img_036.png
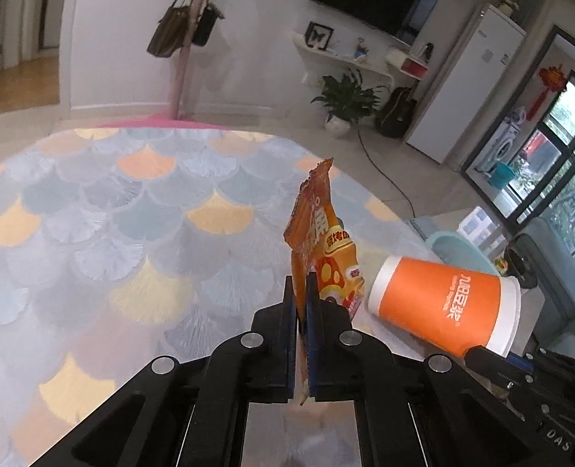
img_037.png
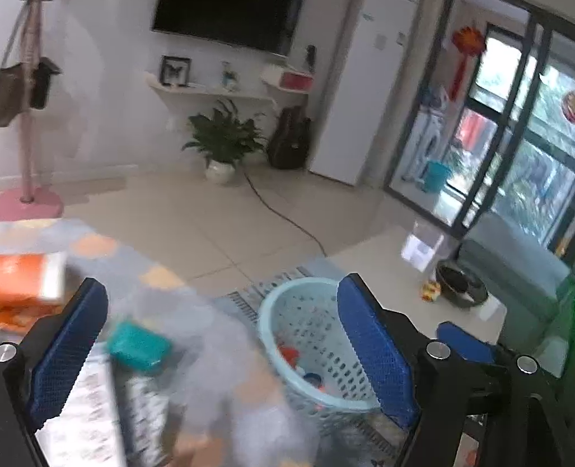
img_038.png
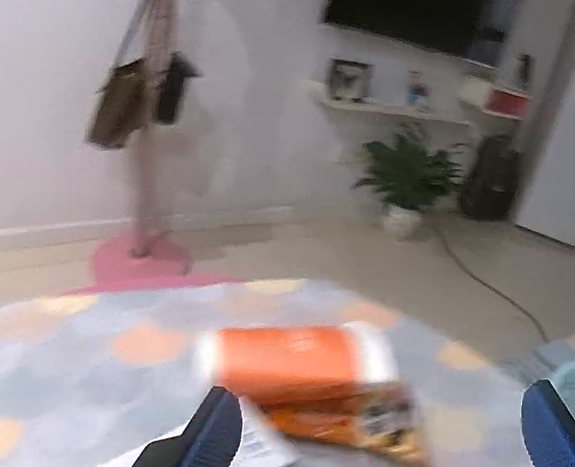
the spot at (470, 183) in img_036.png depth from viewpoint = 267.5 cm
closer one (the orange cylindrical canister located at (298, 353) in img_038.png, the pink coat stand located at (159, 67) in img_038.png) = The orange cylindrical canister
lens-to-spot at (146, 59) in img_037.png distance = 155.1 cm
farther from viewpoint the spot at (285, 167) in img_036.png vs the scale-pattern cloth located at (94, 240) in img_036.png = The spot at (285, 167) in img_036.png
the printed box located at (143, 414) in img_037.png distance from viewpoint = 23.1 cm
